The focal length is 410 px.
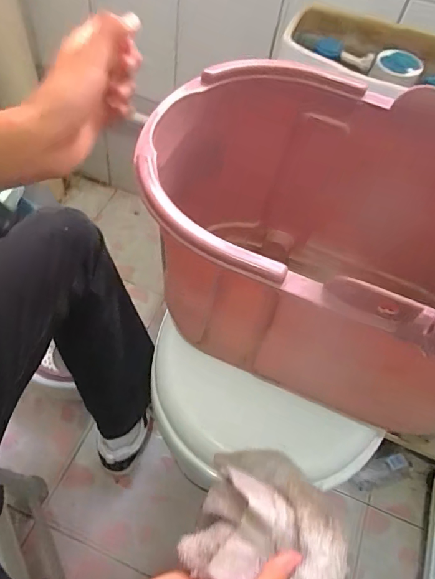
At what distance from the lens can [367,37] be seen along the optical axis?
0.719 meters

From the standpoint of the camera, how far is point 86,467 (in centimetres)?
81.5

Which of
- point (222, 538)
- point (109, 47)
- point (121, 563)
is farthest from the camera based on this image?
point (121, 563)

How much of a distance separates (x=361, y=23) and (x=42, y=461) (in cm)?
95.9

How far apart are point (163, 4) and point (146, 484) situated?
98.7 cm

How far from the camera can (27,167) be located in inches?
13.42

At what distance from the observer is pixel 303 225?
0.581 m

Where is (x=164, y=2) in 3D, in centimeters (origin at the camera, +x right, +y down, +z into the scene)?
(-11.4, -56.6, 92.1)

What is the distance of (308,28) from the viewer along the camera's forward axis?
0.741m

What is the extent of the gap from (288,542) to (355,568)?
63.4cm

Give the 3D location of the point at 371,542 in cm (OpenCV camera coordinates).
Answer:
(30.7, 51.0, 78.9)

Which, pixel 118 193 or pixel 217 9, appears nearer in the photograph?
pixel 217 9

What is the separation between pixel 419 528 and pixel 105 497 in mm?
640

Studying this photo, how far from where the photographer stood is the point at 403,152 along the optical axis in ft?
1.585

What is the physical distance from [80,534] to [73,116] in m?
0.730

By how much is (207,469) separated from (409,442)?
559 mm

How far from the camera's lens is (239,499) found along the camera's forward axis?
11.80 inches

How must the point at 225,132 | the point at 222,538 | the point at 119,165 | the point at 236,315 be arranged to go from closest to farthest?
the point at 222,538 < the point at 236,315 < the point at 225,132 < the point at 119,165

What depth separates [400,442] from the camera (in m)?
0.862

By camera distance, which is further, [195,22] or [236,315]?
[195,22]

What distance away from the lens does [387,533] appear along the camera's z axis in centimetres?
79.8

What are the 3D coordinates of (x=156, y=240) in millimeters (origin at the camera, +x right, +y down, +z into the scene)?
(-181, -131, 1215)

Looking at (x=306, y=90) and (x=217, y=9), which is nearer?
(x=306, y=90)
